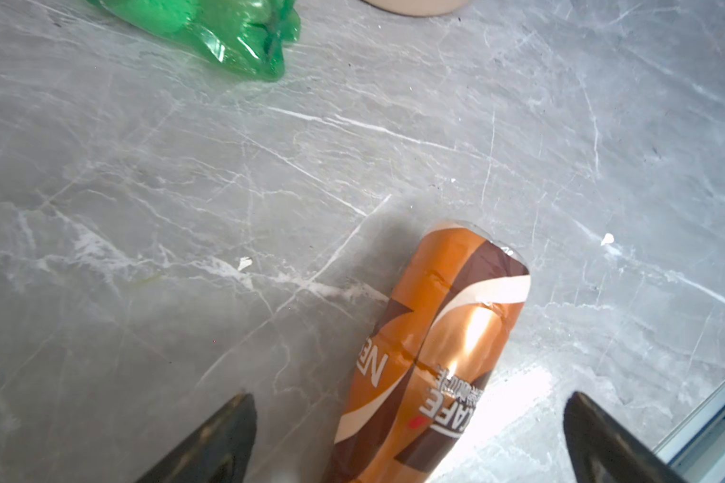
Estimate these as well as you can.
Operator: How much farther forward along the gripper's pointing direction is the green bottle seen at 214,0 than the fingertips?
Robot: about 4.7 inches
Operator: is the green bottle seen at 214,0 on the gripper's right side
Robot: no
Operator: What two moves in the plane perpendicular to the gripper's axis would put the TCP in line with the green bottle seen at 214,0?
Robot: left: 3.5 inches, up: 4.4 inches
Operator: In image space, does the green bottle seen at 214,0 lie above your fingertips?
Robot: yes
